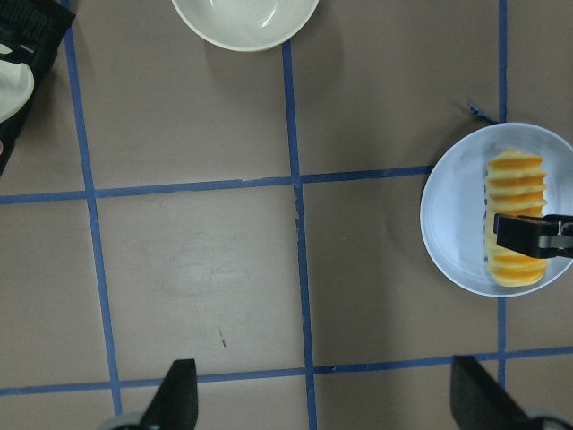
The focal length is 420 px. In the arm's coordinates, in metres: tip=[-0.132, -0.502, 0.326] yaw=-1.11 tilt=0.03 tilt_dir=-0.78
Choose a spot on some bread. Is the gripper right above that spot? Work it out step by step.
Bread: pixel (514, 178)
Going straight down, the gripper lands at: (294, 235)
Gap right in the image: about 0.236 m
Gap up in the image: about 0.061 m
Image right, in the arm's axes = (cos(yaw), sin(yaw)) = (cos(-1.11), sin(-1.11)) = (0.445, -0.896)
Image up, in the arm's axes = (-sin(yaw), cos(yaw)) = (0.896, 0.445)
Move = gap right * image right + gap up * image up = 0.236 * (0.445, -0.896) + 0.061 * (0.896, 0.445) = (0.160, -0.184) m
Target = tip + move = (-0.132, -0.502) + (0.160, -0.184) = (0.028, -0.686) m
Distance to move = sqrt(0.160^2 + (-0.184)^2) = 0.244 m
Lined up (within 0.02 m)? 0.244 >= 0.02, so no
